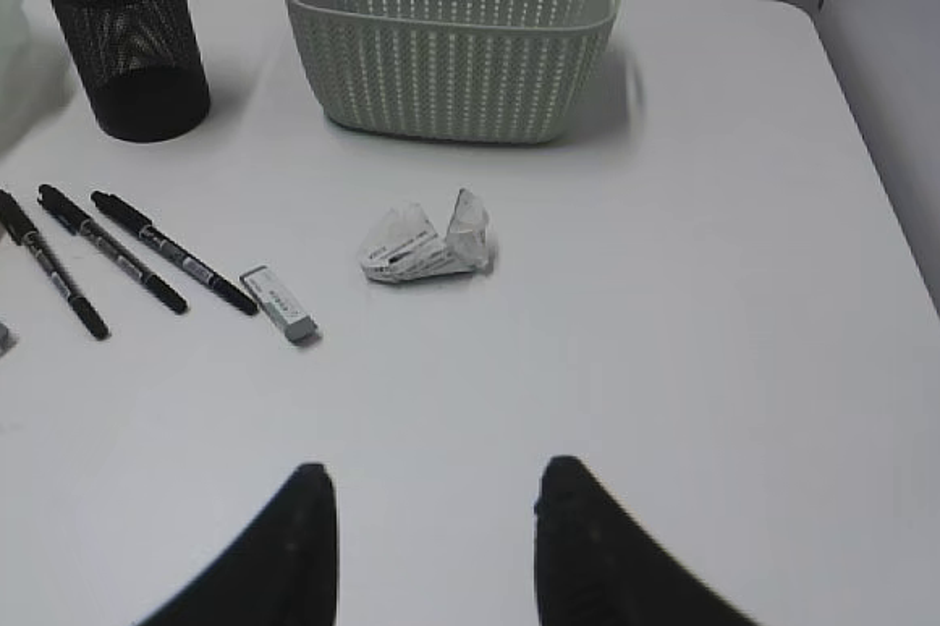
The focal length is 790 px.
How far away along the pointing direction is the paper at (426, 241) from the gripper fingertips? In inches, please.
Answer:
The paper at (426, 241) is 12.5 in ahead.
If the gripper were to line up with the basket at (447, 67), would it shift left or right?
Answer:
I'd say right.
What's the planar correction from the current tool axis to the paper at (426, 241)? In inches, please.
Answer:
The sideways and vertical offset from the gripper's axis to the paper at (426, 241) is 0.1 in to the left and 1.8 in down.
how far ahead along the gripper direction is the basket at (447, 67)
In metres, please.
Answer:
Still 0.387 m.
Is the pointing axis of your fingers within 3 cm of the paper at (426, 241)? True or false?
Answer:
False.
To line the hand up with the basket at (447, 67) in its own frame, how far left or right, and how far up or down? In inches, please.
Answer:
It's 0.4 in to the right and 1.4 in up in the gripper's frame.
